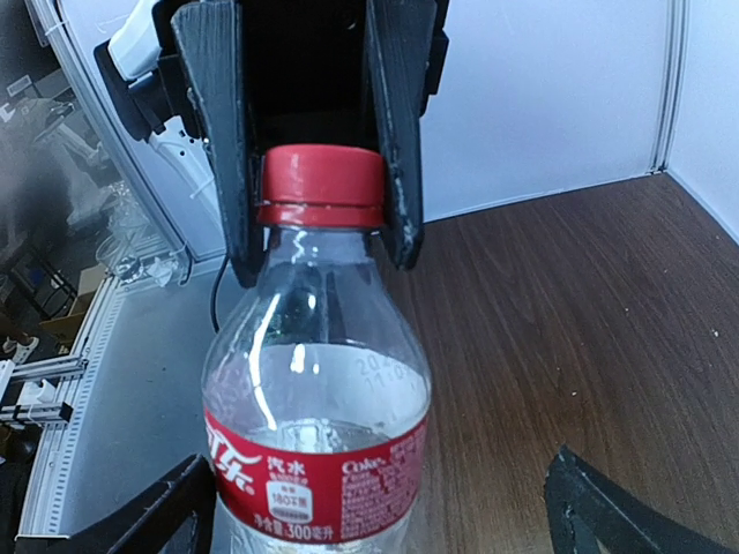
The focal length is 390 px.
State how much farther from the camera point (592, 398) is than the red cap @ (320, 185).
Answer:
31.1 centimetres
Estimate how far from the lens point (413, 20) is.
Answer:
9.1 centimetres
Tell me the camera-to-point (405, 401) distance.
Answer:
8.3 centimetres
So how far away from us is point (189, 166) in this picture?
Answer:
40.0 centimetres
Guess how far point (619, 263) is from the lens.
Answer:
51.0 centimetres
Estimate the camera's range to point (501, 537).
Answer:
31.4 centimetres
